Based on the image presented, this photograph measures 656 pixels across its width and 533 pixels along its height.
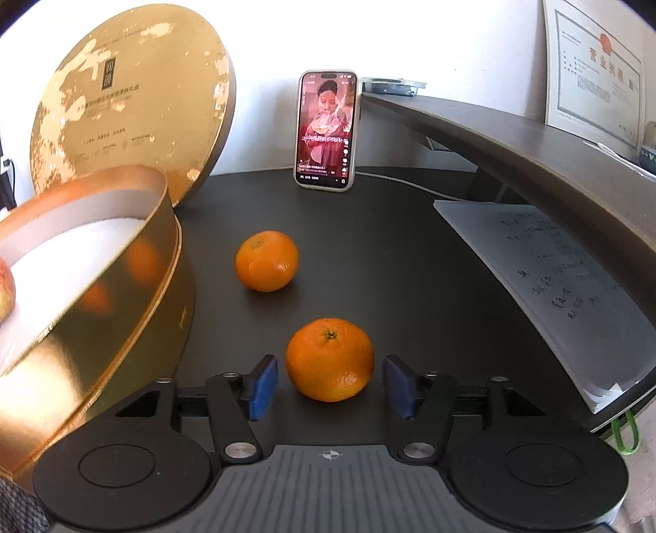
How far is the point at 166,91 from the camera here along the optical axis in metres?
0.277

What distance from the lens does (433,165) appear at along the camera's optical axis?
19.09 inches

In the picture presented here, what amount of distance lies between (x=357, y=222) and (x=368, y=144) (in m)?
0.215

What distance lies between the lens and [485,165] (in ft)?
0.419

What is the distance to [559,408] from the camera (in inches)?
5.73

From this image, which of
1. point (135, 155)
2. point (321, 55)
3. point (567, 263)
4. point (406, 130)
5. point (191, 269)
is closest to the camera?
point (191, 269)

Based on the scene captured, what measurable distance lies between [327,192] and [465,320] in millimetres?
249

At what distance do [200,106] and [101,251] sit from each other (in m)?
0.200

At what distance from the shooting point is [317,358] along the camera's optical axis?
0.423 feet

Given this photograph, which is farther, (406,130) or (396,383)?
(406,130)

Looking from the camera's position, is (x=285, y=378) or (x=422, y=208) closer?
(x=285, y=378)

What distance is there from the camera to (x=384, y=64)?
373 mm

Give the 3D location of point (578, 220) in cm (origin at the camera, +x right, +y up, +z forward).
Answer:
(8.1, 2.2, 7.4)

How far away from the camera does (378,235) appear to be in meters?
0.295

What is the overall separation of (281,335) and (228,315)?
4.4cm

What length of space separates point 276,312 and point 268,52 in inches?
15.49

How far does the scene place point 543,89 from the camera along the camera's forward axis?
15.30 inches

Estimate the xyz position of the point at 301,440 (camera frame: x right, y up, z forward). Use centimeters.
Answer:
(-1.6, -7.8, 14.2)

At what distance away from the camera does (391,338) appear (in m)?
0.196

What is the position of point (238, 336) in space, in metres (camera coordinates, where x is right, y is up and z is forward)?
(-0.062, -0.032, 0.195)

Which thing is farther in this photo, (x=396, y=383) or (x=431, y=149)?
(x=431, y=149)

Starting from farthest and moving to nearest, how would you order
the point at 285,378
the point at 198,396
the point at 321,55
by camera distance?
1. the point at 321,55
2. the point at 285,378
3. the point at 198,396

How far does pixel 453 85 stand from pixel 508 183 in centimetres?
41.9
